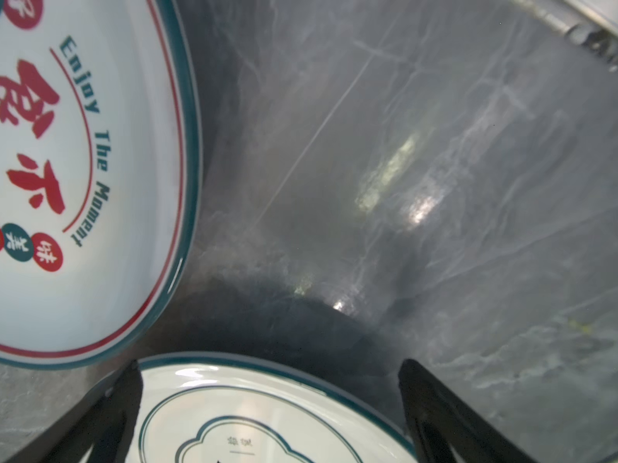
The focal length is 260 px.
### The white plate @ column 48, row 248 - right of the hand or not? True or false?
false

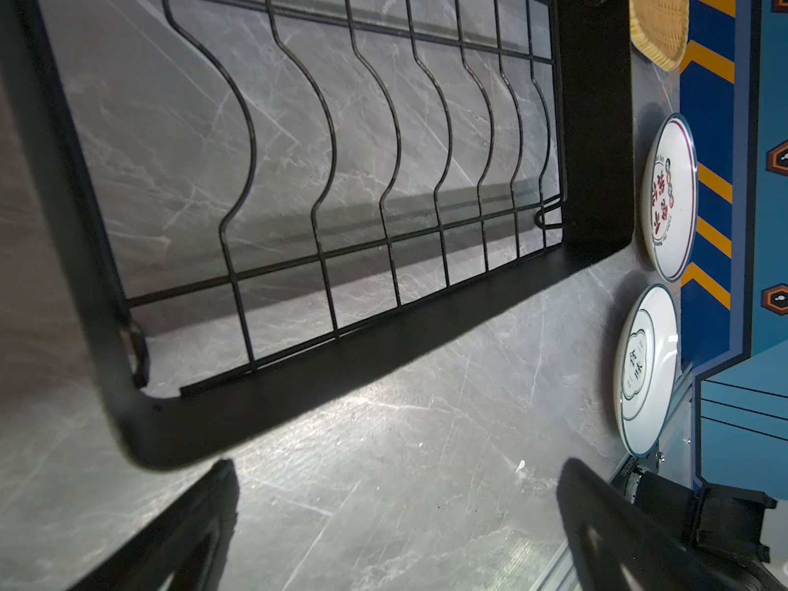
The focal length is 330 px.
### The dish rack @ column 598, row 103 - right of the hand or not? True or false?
true

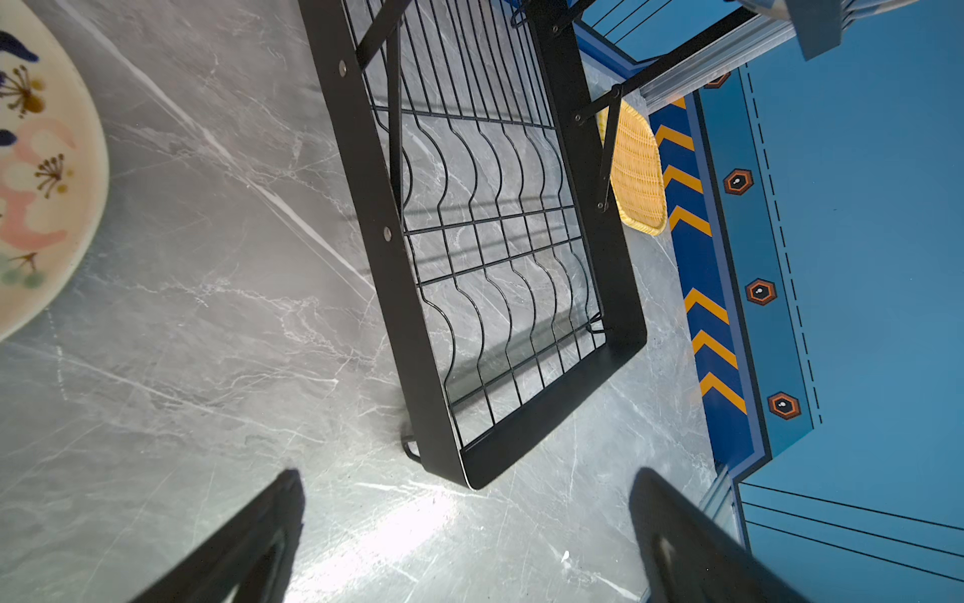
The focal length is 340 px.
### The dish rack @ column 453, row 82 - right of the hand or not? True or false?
false

